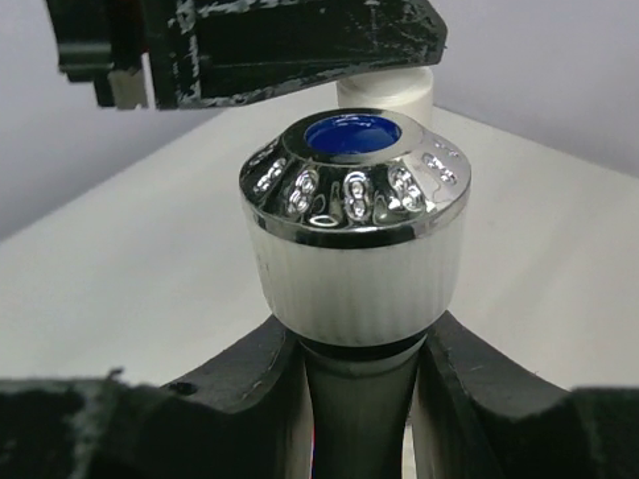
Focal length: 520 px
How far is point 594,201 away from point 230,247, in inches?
about 16.9in
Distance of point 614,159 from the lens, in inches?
about 25.3in
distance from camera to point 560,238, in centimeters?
about 54.9cm
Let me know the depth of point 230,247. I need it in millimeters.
about 585mm
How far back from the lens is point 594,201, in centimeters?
about 58.7cm
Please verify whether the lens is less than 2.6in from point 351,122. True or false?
false
